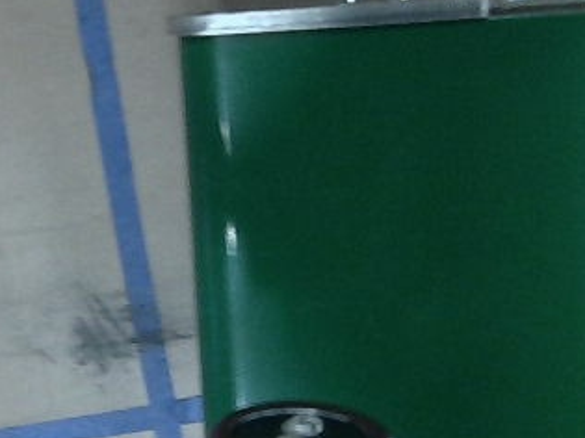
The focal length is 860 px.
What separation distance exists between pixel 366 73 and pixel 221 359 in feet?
0.262

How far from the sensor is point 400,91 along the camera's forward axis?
0.207 meters

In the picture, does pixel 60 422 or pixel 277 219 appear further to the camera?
pixel 60 422

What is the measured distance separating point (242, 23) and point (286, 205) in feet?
0.149

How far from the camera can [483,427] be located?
231 mm

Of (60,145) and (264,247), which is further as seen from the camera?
(60,145)

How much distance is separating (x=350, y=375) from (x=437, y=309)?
0.092 feet

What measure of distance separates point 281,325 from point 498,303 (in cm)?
5.6

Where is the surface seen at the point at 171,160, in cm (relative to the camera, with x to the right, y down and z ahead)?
(-3.8, -1.8, 26.7)

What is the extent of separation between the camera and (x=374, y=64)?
204 mm

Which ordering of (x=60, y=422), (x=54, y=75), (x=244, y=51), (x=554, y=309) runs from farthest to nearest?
(x=60, y=422), (x=54, y=75), (x=554, y=309), (x=244, y=51)

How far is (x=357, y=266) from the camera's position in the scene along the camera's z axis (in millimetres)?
218

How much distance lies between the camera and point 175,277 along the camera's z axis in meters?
0.276

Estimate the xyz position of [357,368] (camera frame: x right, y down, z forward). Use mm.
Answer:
(16, 38, 223)

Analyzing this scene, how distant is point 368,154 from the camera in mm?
210

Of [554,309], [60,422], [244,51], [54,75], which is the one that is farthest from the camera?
[60,422]

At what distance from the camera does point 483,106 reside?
0.689 feet

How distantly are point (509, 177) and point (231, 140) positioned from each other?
0.069 metres

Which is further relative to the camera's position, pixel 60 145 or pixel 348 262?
pixel 60 145

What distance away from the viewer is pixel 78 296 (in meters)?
0.275

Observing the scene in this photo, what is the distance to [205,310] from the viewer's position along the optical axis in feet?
0.712

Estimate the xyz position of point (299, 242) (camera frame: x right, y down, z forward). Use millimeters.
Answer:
(2, 6, 214)

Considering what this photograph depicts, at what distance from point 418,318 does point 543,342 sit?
0.108 ft
